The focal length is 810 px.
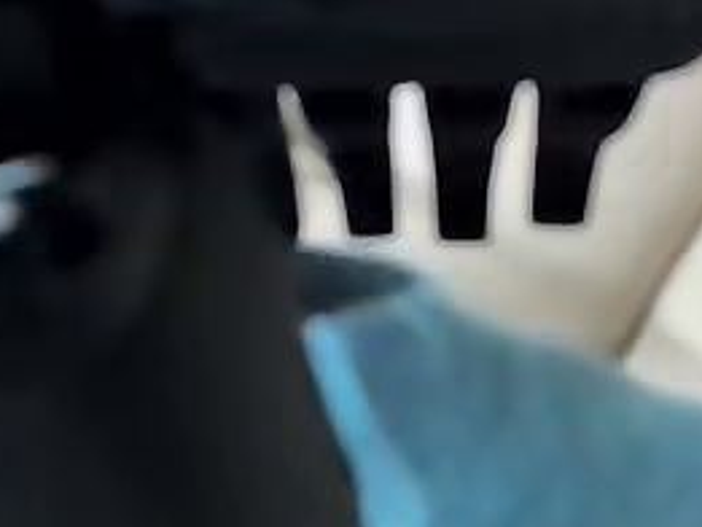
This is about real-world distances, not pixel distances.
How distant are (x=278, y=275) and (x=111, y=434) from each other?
21 mm

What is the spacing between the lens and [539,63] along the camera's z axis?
0.069 meters

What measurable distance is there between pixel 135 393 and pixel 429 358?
75 millimetres

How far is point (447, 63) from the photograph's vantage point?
7.0cm

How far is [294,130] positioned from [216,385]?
0.058 metres

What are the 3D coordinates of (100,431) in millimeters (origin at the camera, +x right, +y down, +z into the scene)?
(-21, 14, 72)

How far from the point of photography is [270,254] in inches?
3.14

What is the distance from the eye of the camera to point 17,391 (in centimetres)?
6.8

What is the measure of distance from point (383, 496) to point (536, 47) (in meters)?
0.098

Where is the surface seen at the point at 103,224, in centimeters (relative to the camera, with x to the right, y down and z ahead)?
(-1.9, -0.3, 6.8)

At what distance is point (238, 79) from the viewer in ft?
0.240

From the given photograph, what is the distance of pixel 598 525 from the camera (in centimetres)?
14.9

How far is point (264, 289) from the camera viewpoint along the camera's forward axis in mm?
79

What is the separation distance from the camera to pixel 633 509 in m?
0.149

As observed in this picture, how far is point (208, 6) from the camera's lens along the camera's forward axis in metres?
0.064

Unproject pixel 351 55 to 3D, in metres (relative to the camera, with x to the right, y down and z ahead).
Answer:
(0.000, -0.018, 0.070)

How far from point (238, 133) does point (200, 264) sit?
1.3 cm

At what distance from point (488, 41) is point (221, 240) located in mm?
29
